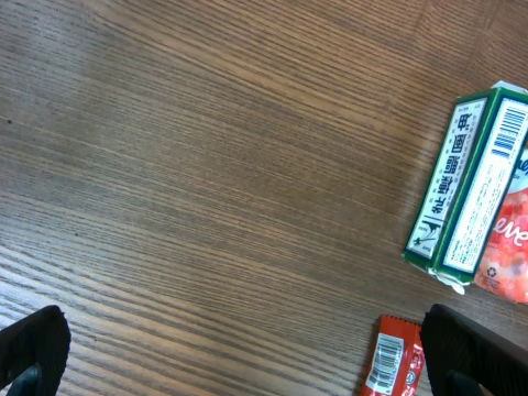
If I poke the red sachet near (398, 358) on its left side, will it slide toward the centre of the photo?
no
If each half of the frame held a separate inventory, which half's inventory, right or left, would be missing the green box near (494, 114)?
left
